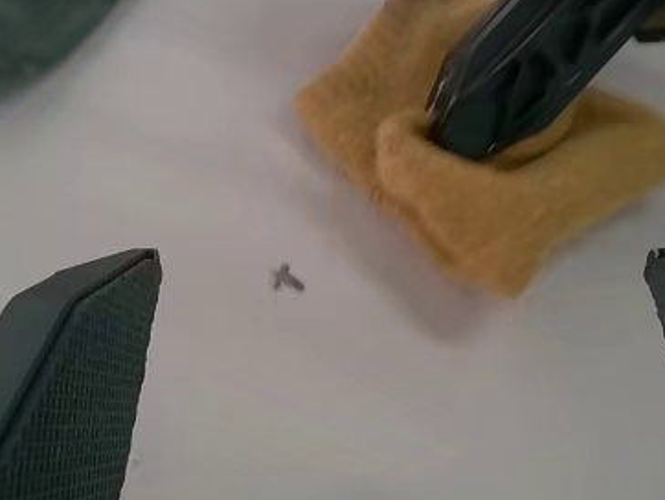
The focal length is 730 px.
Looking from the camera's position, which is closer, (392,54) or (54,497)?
(54,497)

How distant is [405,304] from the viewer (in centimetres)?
17.6

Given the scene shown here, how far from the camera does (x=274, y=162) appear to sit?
0.203 m

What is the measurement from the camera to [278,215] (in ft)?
0.627

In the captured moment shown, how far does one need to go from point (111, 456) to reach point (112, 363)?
1.1 cm

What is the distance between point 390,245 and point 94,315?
0.115m

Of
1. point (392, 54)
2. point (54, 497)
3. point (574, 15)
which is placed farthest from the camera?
point (392, 54)

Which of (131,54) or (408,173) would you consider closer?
(408,173)

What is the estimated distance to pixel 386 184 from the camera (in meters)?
0.186

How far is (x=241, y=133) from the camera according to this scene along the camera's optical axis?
0.690ft

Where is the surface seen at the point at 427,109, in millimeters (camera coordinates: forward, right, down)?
(198, 26, -39)

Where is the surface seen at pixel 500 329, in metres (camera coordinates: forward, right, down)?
(0.174, 0.040, 0.019)

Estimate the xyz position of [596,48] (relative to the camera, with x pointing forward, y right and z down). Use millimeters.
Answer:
(177, 66, -50)

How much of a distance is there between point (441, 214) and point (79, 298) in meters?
0.114

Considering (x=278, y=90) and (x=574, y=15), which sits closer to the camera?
(x=574, y=15)

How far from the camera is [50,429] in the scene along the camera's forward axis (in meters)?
0.068

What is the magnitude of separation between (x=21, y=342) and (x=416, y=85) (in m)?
0.162

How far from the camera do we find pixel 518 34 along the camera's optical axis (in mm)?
175

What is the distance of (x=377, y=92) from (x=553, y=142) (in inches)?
2.04

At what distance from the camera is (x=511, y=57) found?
0.574ft

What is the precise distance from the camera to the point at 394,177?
0.601 ft

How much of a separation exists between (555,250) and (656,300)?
9.0 centimetres

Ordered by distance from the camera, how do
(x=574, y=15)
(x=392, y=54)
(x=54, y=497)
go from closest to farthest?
(x=54, y=497), (x=574, y=15), (x=392, y=54)
